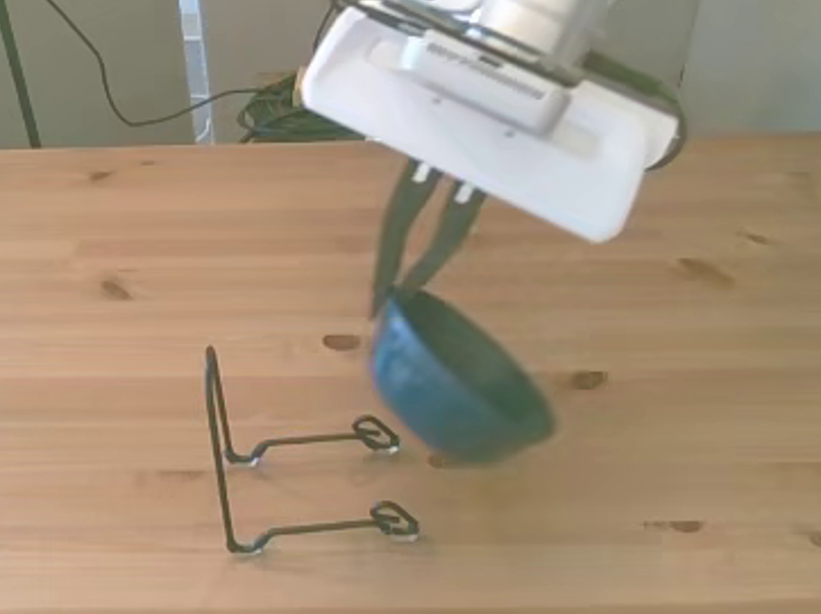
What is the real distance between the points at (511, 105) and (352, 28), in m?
0.101
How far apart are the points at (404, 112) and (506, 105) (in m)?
0.057
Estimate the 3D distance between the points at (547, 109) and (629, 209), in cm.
7.0
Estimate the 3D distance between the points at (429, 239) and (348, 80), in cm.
10.5
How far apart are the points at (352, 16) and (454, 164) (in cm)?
10.3
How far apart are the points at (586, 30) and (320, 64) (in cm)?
14.9
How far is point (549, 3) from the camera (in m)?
0.469
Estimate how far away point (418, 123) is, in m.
0.515
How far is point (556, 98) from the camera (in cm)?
49.4
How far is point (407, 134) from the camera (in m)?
0.517
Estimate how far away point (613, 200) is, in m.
0.490
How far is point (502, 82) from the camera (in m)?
0.502
